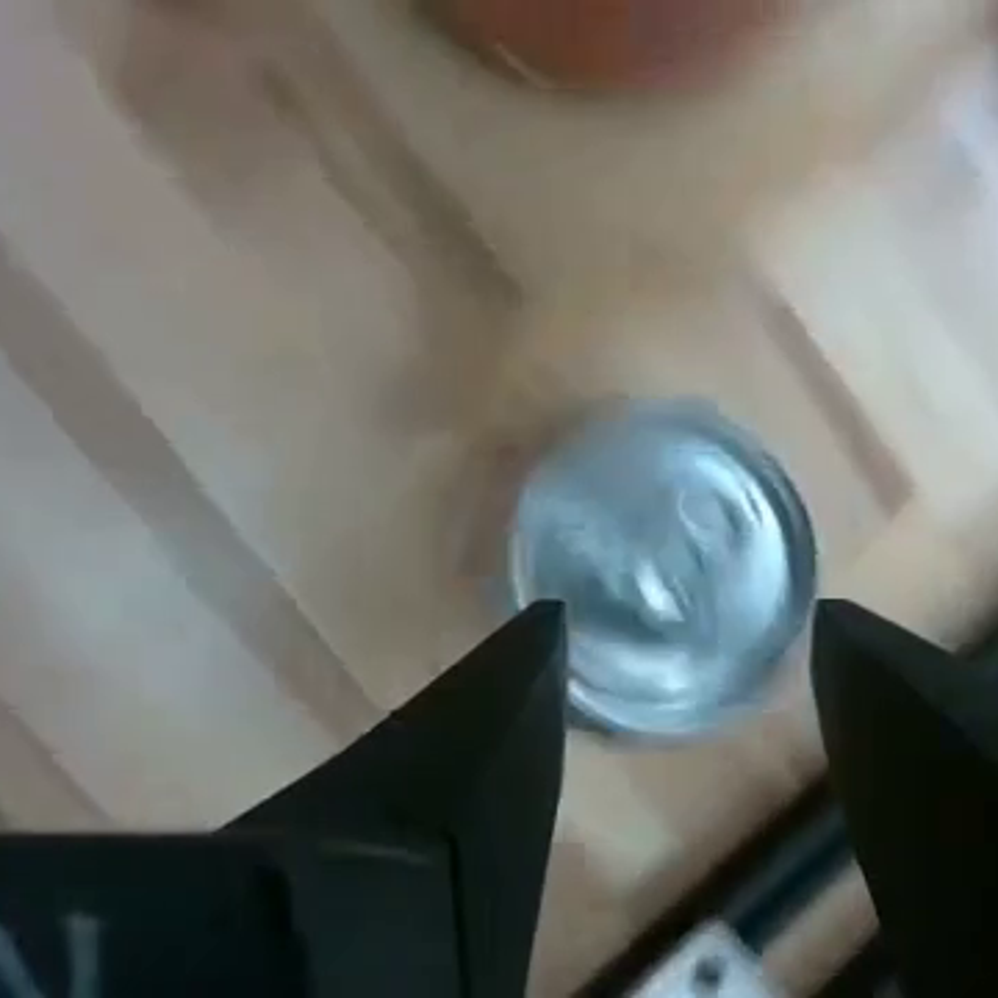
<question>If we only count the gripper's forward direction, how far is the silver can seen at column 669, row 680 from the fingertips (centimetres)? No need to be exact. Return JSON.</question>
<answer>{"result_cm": 3}</answer>
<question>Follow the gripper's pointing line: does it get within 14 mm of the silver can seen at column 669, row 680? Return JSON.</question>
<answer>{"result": false}</answer>
